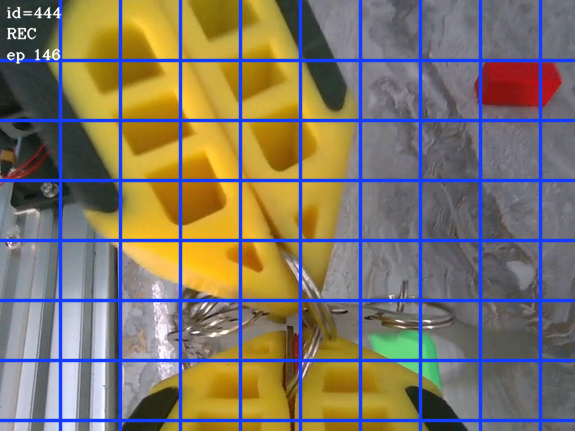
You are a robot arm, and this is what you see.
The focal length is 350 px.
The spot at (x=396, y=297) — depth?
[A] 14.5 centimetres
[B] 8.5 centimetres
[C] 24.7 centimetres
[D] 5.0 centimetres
[C] 24.7 centimetres

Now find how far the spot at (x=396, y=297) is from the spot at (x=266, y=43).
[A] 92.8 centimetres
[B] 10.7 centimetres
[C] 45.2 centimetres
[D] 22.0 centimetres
[D] 22.0 centimetres

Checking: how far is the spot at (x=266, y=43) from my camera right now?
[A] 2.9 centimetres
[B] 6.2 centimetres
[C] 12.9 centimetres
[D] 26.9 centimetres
[B] 6.2 centimetres

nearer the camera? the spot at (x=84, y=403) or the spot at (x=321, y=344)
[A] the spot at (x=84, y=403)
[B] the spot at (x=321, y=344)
[B] the spot at (x=321, y=344)

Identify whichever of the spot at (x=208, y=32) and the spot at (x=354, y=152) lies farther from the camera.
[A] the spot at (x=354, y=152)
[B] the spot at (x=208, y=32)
[A] the spot at (x=354, y=152)

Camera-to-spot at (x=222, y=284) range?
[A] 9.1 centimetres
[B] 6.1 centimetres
[B] 6.1 centimetres

